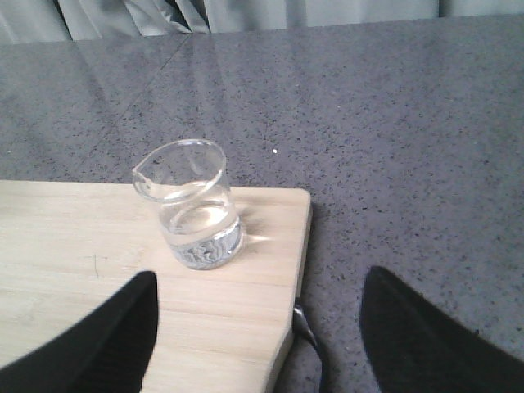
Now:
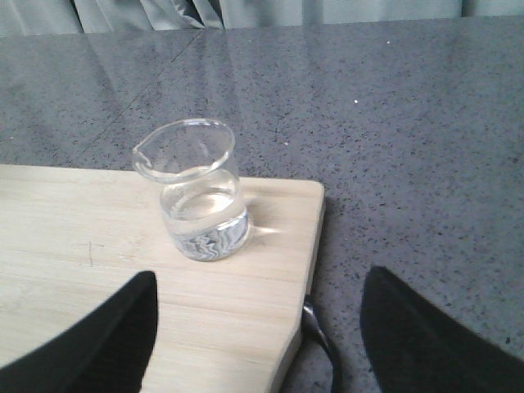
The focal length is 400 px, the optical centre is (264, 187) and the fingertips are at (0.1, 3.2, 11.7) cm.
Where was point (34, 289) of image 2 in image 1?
[45, 301]
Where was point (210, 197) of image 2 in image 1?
[205, 210]
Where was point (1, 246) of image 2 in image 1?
[10, 262]
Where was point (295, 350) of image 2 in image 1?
[287, 349]
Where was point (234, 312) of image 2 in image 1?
[230, 316]
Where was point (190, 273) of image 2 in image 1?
[189, 282]
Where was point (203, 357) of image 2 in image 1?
[203, 359]
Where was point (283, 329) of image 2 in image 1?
[276, 330]
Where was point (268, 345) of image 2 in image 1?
[262, 346]
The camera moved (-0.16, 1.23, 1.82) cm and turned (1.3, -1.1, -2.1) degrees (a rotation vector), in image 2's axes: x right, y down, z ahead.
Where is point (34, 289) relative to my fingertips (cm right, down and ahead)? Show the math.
Same point in image 1: (45, 301)
Lens distortion: small
Without the rotation = (45, 301) rotated by (-1.3, 1.1, 2.1) degrees = (49, 302)
Parallax in x = 49 - 34 = 15 px
Pixels from centre = 49 - 264 = -215 px
Depth = (focal length · move right - pixels from centre · move ahead) / parallax = (400 · (-0.16) - (-215) · 1.82) / 15 = (-64 - (-391.3)) / 15 = 327.3 / 15 = 21.8 cm
Right of the camera = (x - centre x) · depth / focal length = (34 - 264) · 21.8 / 400 = -12.5 cm
Down from the camera = (y - centre y) · depth / focal length = (289 - 187) · 21.8 / 400 = 5.6 cm
Offset = (right, down, depth) - fingertips = (-12.5, 5.6, 21.8) - (0.1, 3.2, 11.7) = (-12.6, 2.4, 10.1) cm
Would the fingertips close on that exact spot? no
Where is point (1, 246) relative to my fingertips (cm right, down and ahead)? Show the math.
Same point in image 1: (10, 262)
Lens distortion: small
Without the rotation = (10, 262) rotated by (-1.3, 1.1, 2.1) degrees = (17, 261)
Parallax in x = 17 - 1 = 16 px
Pixels from centre = 17 - 264 = -247 px
Depth = (focal length · move right - pixels from centre · move ahead) / parallax = (400 · (-0.16) - (-247) · 1.82) / 16 = (-64 - (-449.54)) / 16 = 385.54 / 16 = 24.1 cm
Right of the camera ≈ -15.7 cm
Down from the camera ≈ 3.5 cm
Offset = (right, down, depth) - fingertips = (-15.7, 3.5, 24.1) - (0.1, 3.2, 11.7) = (-15.8, 0.3, 12.4) cm
Would the fingertips close on that exact spot? no
